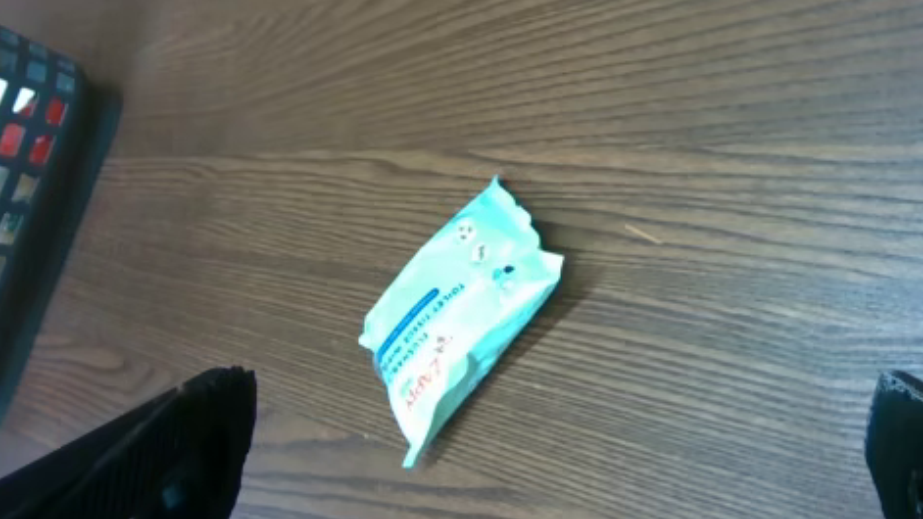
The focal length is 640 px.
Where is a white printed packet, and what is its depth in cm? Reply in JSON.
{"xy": [465, 298], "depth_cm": 30.0}
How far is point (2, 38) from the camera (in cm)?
56.6
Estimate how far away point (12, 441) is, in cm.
53.2
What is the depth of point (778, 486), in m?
0.236
